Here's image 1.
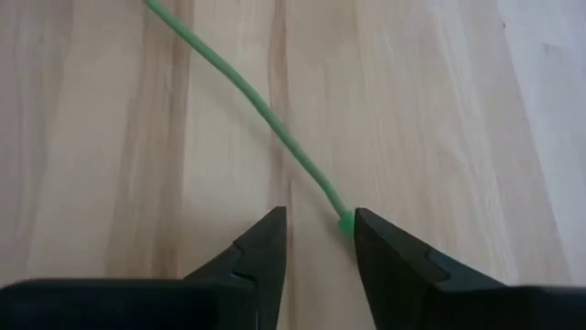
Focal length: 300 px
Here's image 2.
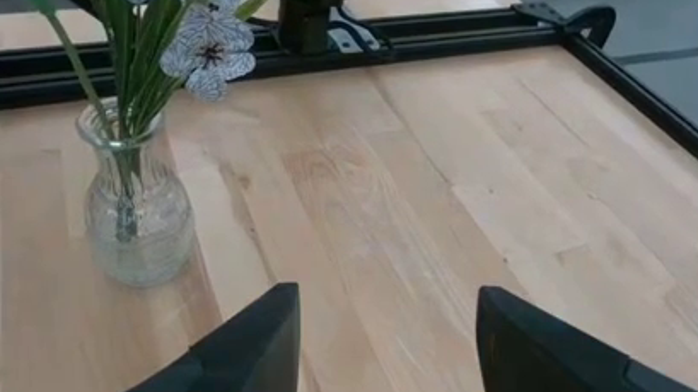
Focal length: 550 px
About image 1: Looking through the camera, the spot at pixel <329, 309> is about 129 millimeters away.
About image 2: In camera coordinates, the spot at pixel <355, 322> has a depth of 402 millimeters.
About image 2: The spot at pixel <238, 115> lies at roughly 555 millimeters from the camera.
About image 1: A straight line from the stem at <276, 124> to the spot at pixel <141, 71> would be 62 millimeters long.
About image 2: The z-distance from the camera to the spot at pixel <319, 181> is 503 millimeters.
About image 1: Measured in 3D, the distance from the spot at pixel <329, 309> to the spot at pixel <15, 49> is 162 millimeters.
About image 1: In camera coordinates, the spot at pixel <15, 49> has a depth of 112 millimeters.
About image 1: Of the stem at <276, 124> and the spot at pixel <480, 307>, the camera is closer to the spot at pixel <480, 307>.
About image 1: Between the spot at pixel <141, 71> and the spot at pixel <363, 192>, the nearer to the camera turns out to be the spot at pixel <141, 71>.
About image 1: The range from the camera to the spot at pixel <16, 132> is 105 millimeters.
